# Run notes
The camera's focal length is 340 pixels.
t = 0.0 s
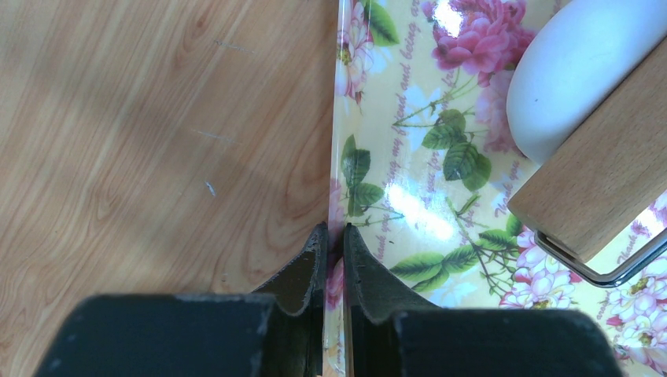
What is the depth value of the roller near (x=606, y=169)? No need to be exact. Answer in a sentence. From the lens, the roller near (x=606, y=169) is about 4 inches away.
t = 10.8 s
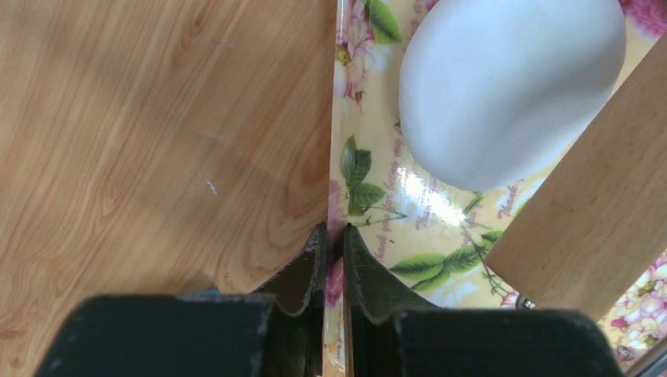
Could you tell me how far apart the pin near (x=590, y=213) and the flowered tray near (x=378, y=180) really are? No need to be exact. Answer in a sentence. In the real scene, the pin near (x=590, y=213) and the flowered tray near (x=378, y=180) are separated by 3 inches, point to point.
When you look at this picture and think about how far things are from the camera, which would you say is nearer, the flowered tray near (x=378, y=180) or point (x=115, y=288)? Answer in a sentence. In the comparison between the flowered tray near (x=378, y=180) and point (x=115, y=288), the closer to the camera is the flowered tray near (x=378, y=180).
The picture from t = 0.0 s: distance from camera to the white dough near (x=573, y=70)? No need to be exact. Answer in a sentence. Relative to the camera, the white dough near (x=573, y=70) sits at a depth of 4 inches.
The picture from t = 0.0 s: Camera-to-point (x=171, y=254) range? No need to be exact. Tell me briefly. The photo places point (x=171, y=254) at a depth of 6 inches.
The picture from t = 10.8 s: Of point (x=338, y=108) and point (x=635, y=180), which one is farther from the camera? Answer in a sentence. Of point (x=635, y=180) and point (x=338, y=108), the one sitting further away is point (x=338, y=108).
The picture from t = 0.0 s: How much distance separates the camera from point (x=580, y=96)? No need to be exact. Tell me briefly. Point (x=580, y=96) sits 4 inches from the camera.
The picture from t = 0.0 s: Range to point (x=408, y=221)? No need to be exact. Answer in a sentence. The estimated depth of point (x=408, y=221) from the camera is 6 inches.
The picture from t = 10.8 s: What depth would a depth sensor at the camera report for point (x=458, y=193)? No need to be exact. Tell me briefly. The distance from the camera to point (x=458, y=193) is 6 inches.
